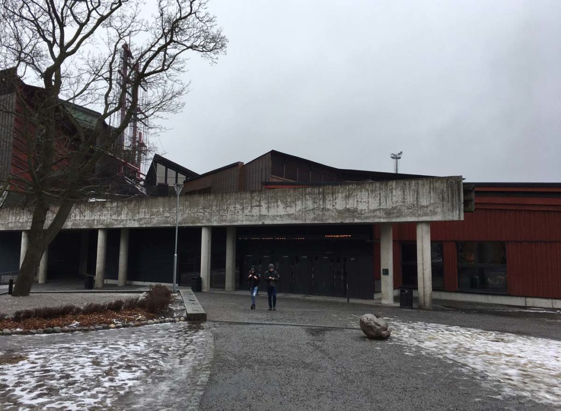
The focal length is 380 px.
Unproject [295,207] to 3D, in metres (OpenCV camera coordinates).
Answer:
(0.79, 0.10, 20.67)

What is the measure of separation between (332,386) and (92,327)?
7245 mm

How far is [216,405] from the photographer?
5.44 meters

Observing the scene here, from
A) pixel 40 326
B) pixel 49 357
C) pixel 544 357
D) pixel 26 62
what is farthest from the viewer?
pixel 26 62

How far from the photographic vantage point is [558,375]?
23.8 ft

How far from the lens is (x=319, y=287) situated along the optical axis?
22375mm

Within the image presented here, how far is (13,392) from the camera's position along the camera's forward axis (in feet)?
17.8

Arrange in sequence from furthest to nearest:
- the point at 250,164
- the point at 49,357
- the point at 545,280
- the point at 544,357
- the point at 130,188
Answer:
the point at 130,188, the point at 250,164, the point at 545,280, the point at 544,357, the point at 49,357

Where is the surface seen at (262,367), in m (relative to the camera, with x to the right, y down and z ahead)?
(-0.35, 3.14, 7.40)

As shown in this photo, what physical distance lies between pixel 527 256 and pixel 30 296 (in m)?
25.0

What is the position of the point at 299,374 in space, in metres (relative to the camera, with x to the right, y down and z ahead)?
(0.36, 3.11, 7.05)

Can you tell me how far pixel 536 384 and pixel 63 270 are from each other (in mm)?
43220

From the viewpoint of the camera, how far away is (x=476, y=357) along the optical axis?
8.38m

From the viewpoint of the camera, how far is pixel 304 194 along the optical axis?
2044 centimetres

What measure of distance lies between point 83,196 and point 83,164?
1923mm

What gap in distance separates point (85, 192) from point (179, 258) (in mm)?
9941

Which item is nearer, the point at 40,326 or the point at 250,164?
the point at 40,326

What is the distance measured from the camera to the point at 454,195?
17.1 metres

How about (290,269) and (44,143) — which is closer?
(44,143)

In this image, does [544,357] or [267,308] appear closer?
[544,357]

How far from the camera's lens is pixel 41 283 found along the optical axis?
106ft

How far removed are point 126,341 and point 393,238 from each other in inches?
731

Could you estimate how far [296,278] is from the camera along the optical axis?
2327cm
